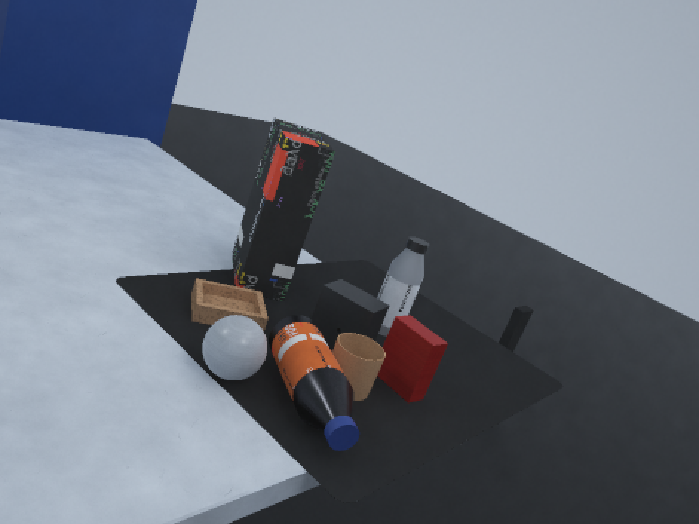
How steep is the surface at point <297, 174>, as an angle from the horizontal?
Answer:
approx. 90 deg
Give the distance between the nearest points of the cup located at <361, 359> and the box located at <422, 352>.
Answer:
approx. 32 mm
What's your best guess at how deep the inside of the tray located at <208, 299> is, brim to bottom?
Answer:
approx. 15 mm
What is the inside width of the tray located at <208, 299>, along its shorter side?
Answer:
approx. 56 mm
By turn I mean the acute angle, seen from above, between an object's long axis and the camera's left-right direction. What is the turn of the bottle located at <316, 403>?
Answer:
approx. 68 deg
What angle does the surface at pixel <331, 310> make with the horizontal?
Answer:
approx. 90 deg
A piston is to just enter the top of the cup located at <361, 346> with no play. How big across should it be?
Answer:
approx. 54 mm
